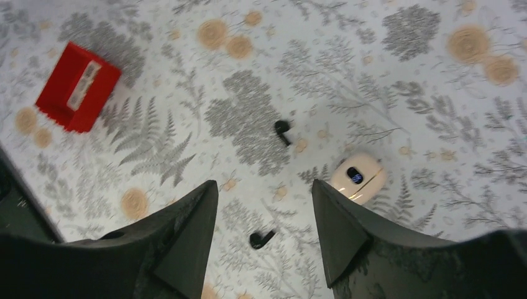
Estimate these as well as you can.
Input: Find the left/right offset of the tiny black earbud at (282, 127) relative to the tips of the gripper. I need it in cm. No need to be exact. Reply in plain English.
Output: The lateral move that lines the hand up with the tiny black earbud at (282, 127) is 2 centimetres to the right.
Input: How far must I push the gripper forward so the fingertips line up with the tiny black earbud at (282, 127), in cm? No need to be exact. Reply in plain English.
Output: For the fingertips to be even with the tiny black earbud at (282, 127), the arm must advance 14 centimetres.
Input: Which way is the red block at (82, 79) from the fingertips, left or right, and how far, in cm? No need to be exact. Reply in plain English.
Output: Relative to the jaws, the side-to-side position of the red block at (82, 79) is 25 centimetres to the left.
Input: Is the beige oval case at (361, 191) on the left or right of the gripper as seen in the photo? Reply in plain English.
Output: Relative to my fingers, the beige oval case at (361, 191) is on my right.
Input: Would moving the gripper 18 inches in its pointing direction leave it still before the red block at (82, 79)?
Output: no
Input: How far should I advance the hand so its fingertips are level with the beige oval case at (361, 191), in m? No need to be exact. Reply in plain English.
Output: The axial distance from the jaws to the beige oval case at (361, 191) is 0.06 metres.
